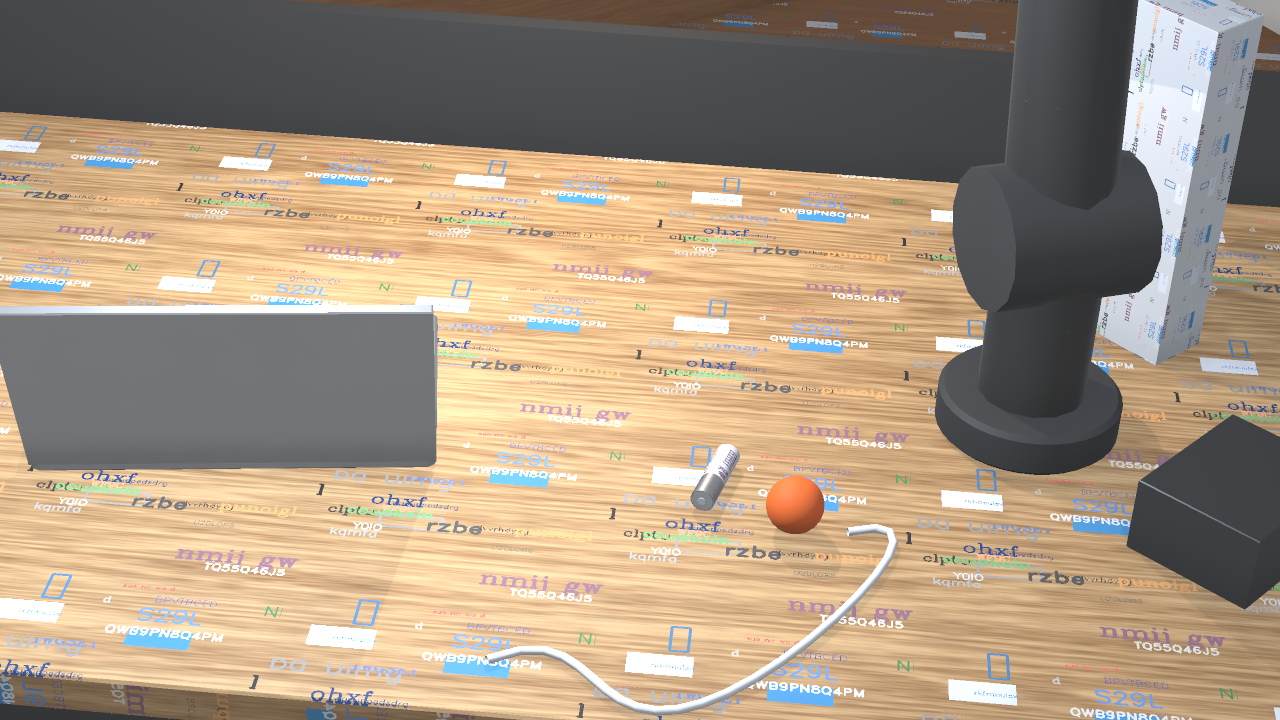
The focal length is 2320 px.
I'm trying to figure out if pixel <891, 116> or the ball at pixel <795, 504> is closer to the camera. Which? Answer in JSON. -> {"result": "ball at pixel <795, 504>"}
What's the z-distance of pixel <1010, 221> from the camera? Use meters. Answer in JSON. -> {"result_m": 1.7}
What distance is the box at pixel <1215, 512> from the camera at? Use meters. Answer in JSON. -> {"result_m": 1.6}
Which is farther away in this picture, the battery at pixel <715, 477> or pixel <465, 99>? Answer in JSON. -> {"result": "pixel <465, 99>"}
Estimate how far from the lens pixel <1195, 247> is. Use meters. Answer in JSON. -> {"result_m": 1.9}
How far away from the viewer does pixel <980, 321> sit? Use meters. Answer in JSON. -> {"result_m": 2.0}
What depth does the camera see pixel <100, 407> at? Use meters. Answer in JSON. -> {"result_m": 1.7}
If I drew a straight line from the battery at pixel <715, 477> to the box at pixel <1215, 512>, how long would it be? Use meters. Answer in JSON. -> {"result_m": 0.4}
